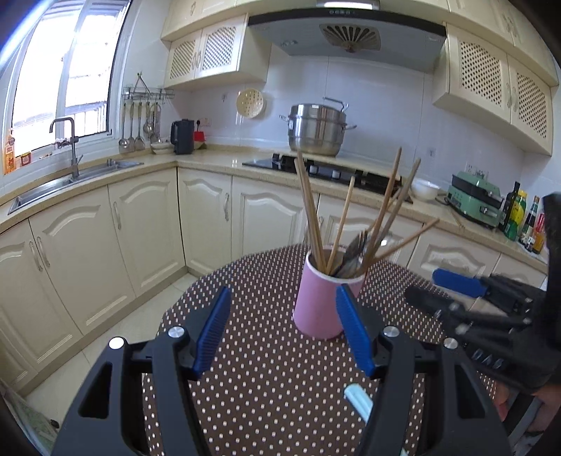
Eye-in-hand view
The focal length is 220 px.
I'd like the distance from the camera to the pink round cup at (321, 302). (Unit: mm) It's about 252 mm away.
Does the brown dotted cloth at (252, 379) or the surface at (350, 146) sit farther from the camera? My answer is the surface at (350, 146).
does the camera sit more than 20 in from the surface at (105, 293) Yep
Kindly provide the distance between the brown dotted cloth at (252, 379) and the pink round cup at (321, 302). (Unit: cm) roughly 12.9 cm
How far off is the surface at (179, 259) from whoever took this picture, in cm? The camera is 135.5 cm from the surface at (179, 259).
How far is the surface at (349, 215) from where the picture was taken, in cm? 74.1 cm, roughly.
